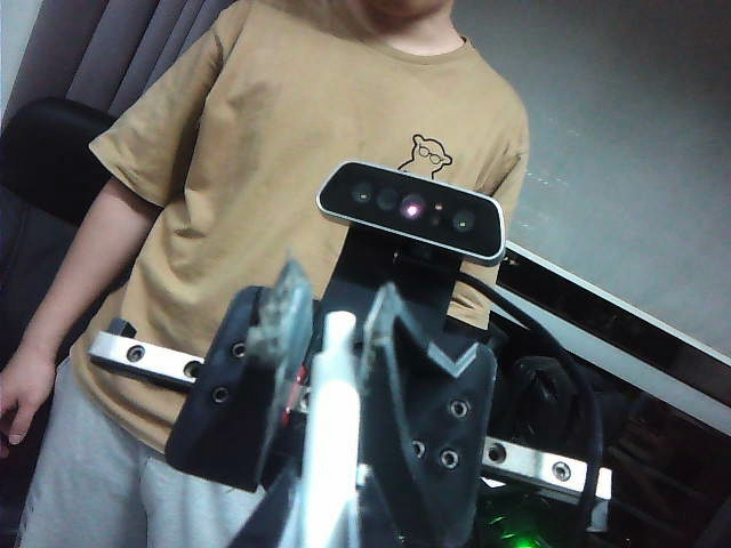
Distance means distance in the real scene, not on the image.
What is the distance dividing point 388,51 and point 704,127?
1.13 meters

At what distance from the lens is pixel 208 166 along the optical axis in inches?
22.49

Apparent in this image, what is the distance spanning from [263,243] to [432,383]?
414mm

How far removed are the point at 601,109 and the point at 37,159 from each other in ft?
4.56

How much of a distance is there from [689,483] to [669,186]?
94.1cm

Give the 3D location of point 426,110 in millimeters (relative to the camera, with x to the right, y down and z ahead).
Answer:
(54, -174, 546)

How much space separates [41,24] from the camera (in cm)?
123.1

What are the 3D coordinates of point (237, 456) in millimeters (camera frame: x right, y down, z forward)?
(-39, 52, 149)

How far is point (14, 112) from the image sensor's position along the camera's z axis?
1.27 meters

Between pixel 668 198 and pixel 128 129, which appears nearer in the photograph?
pixel 128 129

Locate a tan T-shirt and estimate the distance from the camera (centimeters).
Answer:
(284, 147), 54.3 centimeters

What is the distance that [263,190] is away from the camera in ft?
1.81

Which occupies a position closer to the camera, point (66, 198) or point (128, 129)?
point (128, 129)

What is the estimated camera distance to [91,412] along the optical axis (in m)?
0.66

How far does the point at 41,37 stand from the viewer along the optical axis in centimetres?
123.9

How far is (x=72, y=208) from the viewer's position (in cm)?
126.9

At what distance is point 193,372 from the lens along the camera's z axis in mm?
182
